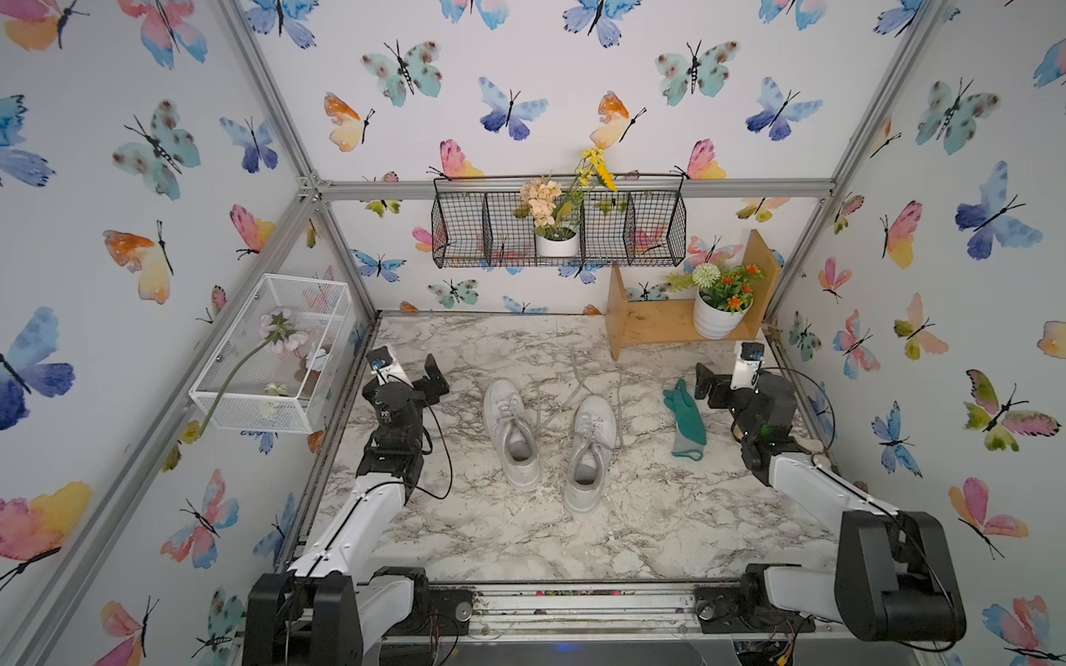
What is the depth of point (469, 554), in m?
0.821
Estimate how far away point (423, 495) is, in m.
0.891
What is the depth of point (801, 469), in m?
0.584
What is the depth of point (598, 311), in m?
1.251
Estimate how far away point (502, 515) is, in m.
0.869
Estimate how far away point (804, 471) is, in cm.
57.2
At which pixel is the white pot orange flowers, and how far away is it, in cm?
(723, 296), 99.9 cm
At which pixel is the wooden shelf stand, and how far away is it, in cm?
(631, 322), 113.0 cm
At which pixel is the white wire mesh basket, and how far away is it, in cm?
(299, 331), 76.6 cm
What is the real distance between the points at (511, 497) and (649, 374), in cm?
47.3
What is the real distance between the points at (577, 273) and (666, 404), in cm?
42.5
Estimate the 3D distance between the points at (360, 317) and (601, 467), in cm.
83.6
